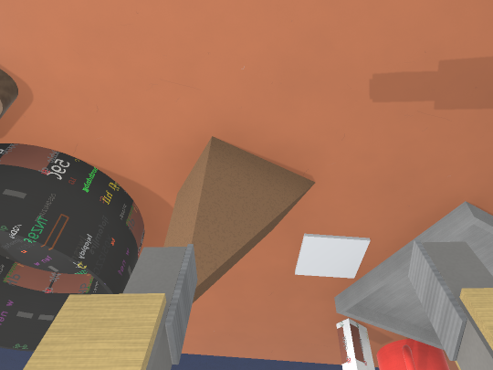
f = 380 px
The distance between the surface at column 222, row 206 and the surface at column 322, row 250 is 17.3 cm.
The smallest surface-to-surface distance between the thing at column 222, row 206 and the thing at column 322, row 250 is 3.0 cm.
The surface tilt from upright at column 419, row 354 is 0°.
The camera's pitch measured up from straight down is 44°.
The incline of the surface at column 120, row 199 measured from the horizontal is 88°.
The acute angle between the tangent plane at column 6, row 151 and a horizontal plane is 88°.
